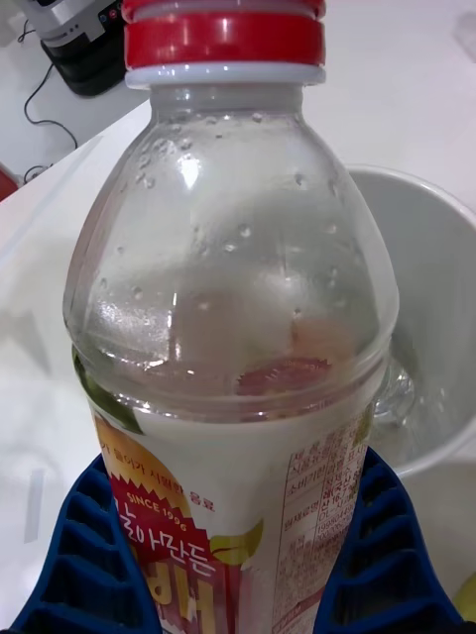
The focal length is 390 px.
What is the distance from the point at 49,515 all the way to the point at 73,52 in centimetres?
226.4

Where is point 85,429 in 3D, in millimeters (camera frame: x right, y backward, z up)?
(-192, -502, -142)

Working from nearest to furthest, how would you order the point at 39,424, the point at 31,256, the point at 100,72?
the point at 39,424
the point at 31,256
the point at 100,72

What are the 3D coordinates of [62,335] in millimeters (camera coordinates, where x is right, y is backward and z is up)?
(-249, -566, -22)

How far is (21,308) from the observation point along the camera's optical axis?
1.979 ft

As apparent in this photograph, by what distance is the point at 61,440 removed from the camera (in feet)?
1.658

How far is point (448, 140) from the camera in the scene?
0.514 metres

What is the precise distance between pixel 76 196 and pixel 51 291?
0.593 feet

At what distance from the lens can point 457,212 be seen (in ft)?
0.765

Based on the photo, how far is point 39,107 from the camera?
218.6 cm

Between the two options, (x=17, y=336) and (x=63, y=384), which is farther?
(x=17, y=336)

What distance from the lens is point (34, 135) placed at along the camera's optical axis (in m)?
2.096

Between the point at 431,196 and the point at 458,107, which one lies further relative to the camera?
the point at 458,107

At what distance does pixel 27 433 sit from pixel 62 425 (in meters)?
0.055

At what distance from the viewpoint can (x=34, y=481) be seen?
19.41 inches

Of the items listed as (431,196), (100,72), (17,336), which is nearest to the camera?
(431,196)

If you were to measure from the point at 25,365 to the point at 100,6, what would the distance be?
2.117 meters

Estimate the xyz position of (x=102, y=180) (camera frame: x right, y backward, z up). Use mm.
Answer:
(-225, -664, 239)

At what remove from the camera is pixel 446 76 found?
553mm

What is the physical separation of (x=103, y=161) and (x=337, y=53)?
0.432m

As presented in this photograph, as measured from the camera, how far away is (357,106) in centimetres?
57.6

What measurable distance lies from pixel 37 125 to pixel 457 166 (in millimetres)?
2301

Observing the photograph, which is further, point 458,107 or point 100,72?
point 100,72
